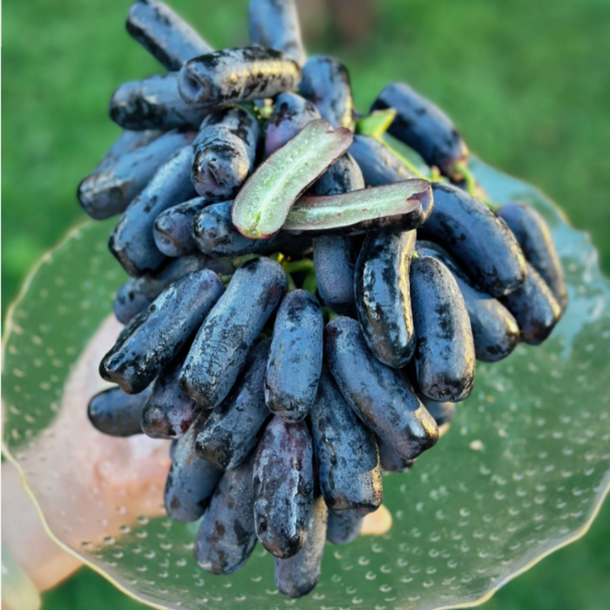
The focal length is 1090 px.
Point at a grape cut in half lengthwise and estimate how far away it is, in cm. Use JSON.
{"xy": [287, 178], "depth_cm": 27.6}
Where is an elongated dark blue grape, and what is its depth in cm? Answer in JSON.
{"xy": [231, 331], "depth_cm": 27.1}
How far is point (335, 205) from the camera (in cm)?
27.3
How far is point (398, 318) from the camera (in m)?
0.26
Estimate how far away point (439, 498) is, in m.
0.36
